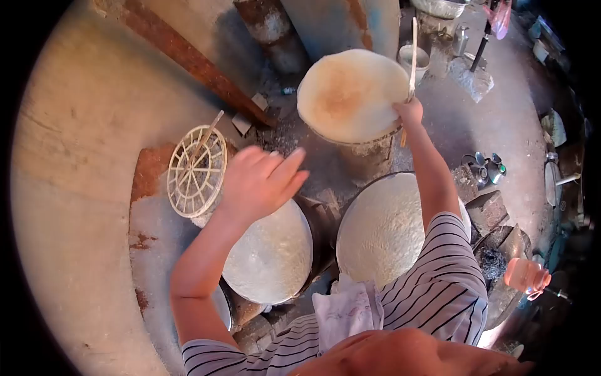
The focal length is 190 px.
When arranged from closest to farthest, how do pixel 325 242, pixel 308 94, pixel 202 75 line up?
pixel 308 94
pixel 325 242
pixel 202 75

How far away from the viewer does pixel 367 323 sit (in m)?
0.177

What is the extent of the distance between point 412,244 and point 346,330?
0.325 meters

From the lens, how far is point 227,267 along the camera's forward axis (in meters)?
0.566

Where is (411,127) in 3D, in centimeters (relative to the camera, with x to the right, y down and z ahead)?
(25.5, -12.9, 39.1)

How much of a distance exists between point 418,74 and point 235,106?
57.36 inches

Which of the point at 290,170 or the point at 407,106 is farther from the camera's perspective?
the point at 407,106

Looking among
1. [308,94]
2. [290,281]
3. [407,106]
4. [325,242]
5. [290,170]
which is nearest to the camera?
[290,170]

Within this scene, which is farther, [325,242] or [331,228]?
[325,242]

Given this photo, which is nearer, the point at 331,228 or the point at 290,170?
the point at 290,170

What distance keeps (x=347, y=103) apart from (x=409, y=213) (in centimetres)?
35.8

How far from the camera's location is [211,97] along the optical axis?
1096mm

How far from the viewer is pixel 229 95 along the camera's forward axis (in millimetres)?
1139

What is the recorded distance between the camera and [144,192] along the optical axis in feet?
2.509

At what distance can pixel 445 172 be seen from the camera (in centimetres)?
29.7

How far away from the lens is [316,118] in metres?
0.557

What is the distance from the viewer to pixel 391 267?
418 millimetres

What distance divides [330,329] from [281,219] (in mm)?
363

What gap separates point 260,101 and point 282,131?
369 millimetres

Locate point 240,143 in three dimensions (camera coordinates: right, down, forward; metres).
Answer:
(-0.536, -0.324, 1.546)

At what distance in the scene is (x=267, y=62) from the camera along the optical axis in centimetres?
172.1

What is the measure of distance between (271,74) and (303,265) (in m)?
1.789

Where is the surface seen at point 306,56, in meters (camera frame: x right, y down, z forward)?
(0.020, -1.115, 1.454)
